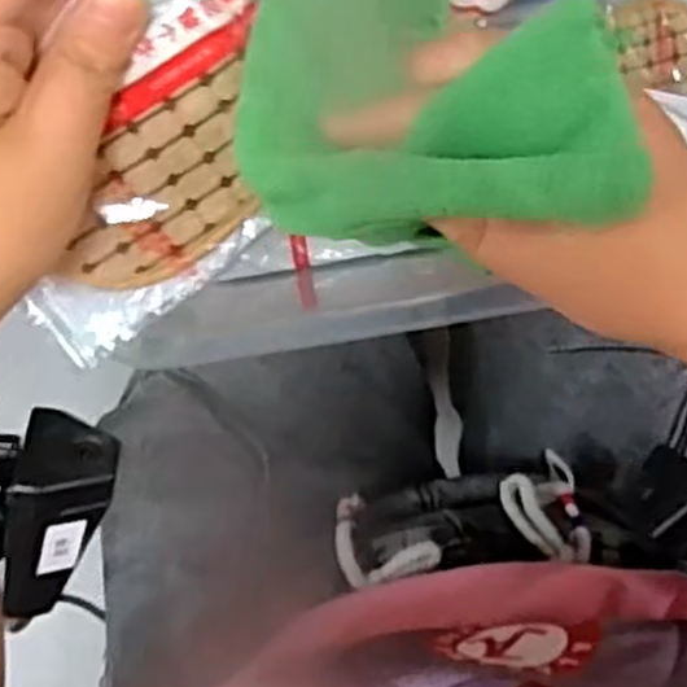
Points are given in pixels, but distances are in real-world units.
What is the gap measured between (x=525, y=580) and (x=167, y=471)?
0.21 m

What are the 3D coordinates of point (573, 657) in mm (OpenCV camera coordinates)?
(68, 93, 300)

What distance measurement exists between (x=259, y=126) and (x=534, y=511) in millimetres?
234

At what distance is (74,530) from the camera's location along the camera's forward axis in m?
0.32

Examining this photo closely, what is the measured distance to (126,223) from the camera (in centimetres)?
31.5

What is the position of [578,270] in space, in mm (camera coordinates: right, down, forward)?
(67, -21, 282)

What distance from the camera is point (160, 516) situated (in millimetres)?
507

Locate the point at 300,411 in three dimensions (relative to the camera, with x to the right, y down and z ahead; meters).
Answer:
(-0.022, 0.034, 0.514)

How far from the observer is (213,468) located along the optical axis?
19.72 inches

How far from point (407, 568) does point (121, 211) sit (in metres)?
0.21

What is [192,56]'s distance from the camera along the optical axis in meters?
0.29

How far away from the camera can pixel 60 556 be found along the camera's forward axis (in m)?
0.32

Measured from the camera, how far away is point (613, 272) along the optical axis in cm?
28.1

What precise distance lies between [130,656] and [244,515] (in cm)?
9.3

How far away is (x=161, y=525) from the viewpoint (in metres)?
0.51

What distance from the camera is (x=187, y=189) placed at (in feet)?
1.03

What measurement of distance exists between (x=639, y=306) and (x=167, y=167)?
149 mm

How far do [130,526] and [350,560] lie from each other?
13.2 cm
